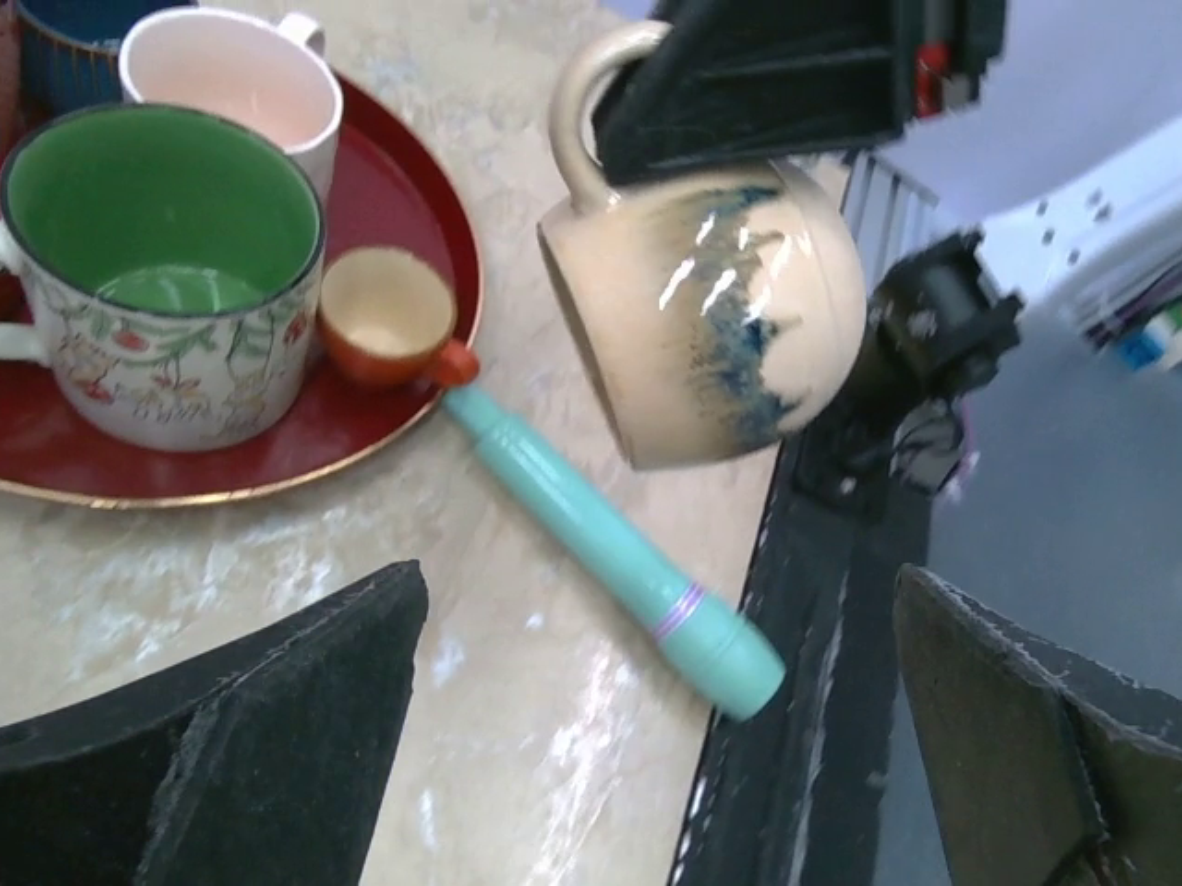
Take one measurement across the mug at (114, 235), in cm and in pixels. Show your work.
Real size ≈ 13.0 cm
Opposite edges: (89, 419), (132, 105)
Size in pixels = √((132 - 89)² + (419 - 105)²) = 317 px
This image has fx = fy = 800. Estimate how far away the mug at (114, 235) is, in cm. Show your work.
Distance = focal length · real size / size in pixels = 800 · 13.0 / 317 = 32.8 cm
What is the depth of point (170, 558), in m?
0.34
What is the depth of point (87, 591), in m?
0.32
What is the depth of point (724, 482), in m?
0.51
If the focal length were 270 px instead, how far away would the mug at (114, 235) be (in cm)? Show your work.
Distance = focal length · real size / size in pixels = 270 · 13.0 / 317 = 11.1 cm
